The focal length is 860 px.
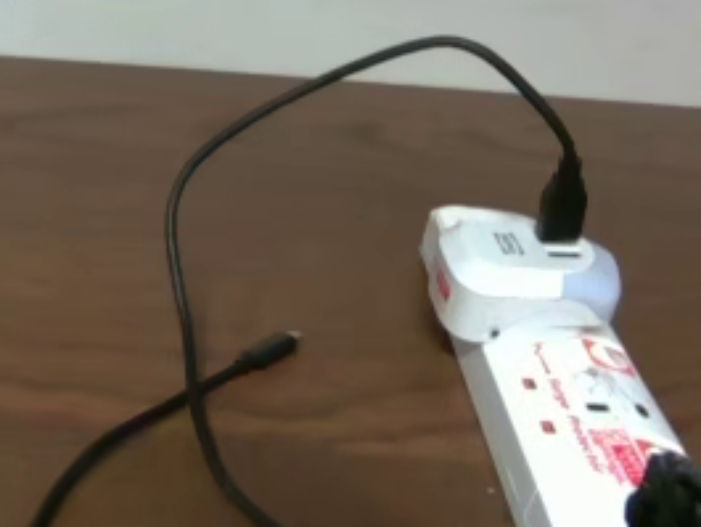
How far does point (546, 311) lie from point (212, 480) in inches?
6.19

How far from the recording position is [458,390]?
385 millimetres

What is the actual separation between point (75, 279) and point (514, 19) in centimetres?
37.2

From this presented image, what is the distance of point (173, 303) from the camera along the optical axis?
15.44 inches

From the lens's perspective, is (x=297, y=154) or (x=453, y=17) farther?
(x=453, y=17)

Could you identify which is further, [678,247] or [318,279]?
[678,247]

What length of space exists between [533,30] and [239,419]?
15.62 inches

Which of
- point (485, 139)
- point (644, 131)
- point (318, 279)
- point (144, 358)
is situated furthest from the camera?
point (644, 131)

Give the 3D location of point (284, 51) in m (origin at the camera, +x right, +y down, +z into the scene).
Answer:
(-0.048, -0.149, 0.603)

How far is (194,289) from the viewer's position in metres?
0.404

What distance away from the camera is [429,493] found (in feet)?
1.094

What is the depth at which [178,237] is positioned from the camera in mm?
436

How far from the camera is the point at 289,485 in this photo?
32.1cm

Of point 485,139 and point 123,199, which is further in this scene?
point 485,139

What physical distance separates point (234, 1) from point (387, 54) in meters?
0.113

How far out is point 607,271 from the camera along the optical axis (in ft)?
1.274

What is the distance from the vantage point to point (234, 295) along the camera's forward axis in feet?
1.330

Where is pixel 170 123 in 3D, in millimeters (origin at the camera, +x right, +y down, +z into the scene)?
(-115, -89, 534)

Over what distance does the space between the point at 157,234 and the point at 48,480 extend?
0.545 feet

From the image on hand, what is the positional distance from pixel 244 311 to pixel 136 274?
0.056m

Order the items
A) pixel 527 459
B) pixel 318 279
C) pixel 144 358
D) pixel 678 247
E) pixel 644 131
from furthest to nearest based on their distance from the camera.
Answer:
pixel 644 131, pixel 678 247, pixel 318 279, pixel 144 358, pixel 527 459

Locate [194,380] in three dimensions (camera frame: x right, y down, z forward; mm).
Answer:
(-65, 48, 350)

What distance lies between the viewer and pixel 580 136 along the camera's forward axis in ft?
2.011
